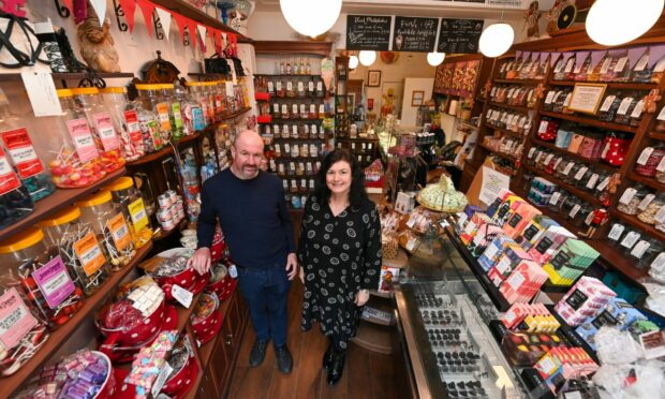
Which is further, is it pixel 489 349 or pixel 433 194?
pixel 433 194

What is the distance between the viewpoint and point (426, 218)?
2.20 meters

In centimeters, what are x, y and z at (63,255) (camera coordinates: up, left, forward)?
(-20, 93, 98)

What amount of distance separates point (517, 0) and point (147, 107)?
4.21 meters

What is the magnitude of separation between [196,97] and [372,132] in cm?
448

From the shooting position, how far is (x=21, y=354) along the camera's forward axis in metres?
0.82

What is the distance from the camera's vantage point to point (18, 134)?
830 millimetres

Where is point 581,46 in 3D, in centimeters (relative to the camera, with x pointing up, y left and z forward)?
(157, -257, 292)

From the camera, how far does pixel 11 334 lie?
0.79 metres

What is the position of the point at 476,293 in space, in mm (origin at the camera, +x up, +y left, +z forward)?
(-520, -800, 1570)

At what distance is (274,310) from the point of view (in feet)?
7.27

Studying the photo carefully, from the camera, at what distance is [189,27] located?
1881 mm

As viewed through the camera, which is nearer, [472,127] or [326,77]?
[326,77]

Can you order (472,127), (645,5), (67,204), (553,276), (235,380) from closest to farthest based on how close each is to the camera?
(67,204), (553,276), (645,5), (235,380), (472,127)

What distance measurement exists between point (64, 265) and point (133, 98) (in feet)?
3.56

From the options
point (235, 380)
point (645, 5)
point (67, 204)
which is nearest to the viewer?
point (67, 204)

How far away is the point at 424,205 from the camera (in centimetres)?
213

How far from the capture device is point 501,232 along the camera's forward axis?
1478mm

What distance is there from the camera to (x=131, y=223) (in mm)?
1321

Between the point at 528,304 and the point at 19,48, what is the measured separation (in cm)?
205

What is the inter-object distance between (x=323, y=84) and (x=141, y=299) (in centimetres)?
345

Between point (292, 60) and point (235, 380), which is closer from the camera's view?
point (235, 380)

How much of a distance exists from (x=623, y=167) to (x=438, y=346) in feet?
7.76
